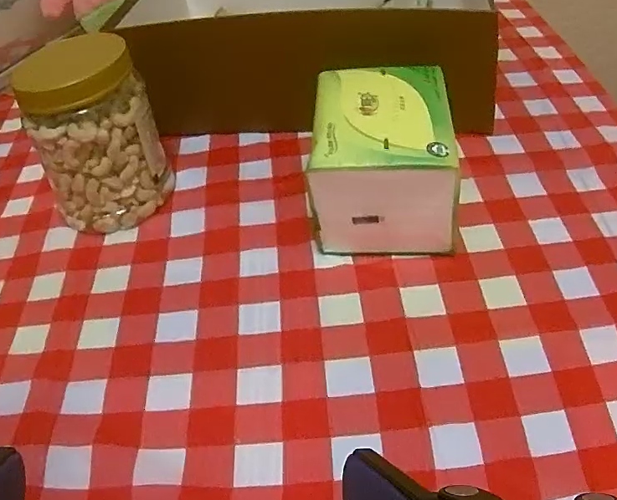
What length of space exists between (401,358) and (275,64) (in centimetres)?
27.7

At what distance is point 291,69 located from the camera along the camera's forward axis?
1.724 ft

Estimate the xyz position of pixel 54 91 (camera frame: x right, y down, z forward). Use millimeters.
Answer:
(-174, -116, 409)

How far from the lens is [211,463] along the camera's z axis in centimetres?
33.2

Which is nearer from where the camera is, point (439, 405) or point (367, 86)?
point (439, 405)

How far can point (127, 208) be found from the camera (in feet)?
1.613

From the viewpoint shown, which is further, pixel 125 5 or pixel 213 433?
pixel 125 5

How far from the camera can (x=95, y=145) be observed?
1.464ft

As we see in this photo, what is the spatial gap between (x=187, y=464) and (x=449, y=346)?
174mm

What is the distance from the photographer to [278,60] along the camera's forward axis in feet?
1.705

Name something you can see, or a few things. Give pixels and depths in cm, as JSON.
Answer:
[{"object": "green soft tissue pack", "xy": [387, 156], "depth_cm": 39.5}]

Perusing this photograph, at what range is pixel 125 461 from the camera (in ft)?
1.099

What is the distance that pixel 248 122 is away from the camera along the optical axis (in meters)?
0.573

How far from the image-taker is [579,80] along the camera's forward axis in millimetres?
607

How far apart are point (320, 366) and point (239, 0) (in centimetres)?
52.1

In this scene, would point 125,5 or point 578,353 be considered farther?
point 125,5

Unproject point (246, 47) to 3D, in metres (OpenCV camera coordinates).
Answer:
(-0.047, -0.172, 0.513)

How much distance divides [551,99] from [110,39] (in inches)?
16.30
